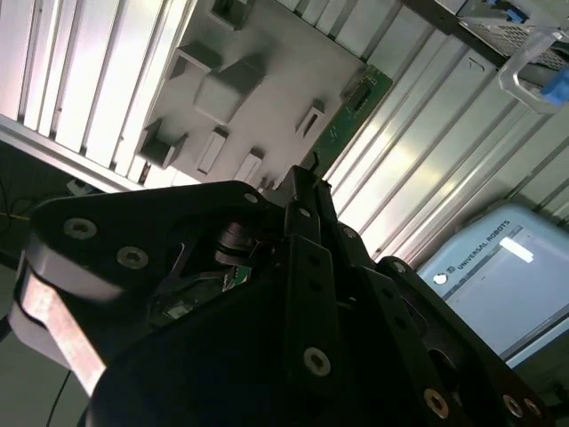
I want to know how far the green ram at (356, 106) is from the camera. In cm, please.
Estimated at 16.1 cm.
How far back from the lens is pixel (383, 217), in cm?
It's roughly 44.8 cm from the lens.
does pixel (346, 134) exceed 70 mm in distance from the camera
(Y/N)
Y
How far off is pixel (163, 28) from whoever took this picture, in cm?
Somewhere near 36.0 cm.
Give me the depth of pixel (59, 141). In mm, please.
Roughly 435 mm from the viewpoint.
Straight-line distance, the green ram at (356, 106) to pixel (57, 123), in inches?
Roughly 16.3 in in a straight line.
